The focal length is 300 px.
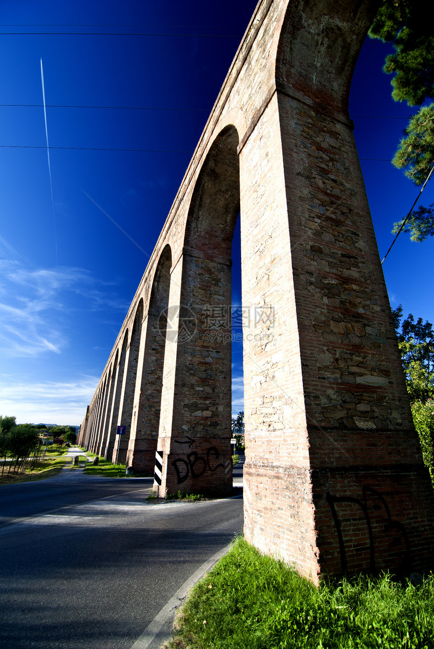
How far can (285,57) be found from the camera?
5.75 m

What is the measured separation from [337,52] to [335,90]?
770 mm

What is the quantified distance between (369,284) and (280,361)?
2.03 metres

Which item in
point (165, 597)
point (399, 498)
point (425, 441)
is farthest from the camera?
point (425, 441)

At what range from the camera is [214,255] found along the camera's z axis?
1028 centimetres

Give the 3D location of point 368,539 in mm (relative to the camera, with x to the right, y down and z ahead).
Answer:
(1647, 2343, 3311)

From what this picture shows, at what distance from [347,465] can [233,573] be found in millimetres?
1736

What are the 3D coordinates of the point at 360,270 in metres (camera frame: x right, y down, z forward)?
(2.27, -0.86, 4.82)

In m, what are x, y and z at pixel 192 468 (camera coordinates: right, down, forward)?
(-0.68, 3.89, 8.21)

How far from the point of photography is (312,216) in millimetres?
4688

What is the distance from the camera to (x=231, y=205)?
410 inches

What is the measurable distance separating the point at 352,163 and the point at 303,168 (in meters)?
1.29

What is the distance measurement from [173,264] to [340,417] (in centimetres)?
848

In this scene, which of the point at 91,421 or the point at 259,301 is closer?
the point at 259,301

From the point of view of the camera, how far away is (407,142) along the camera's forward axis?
6.50 m

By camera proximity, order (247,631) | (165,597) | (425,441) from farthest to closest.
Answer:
(425,441) → (165,597) → (247,631)

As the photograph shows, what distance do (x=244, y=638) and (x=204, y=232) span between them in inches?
383

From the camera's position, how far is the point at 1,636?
239 centimetres

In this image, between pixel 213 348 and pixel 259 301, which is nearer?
pixel 259 301

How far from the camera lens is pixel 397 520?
3518 mm

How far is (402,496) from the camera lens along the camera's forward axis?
364cm

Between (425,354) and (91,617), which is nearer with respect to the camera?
(91,617)

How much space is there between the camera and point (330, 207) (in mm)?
4953
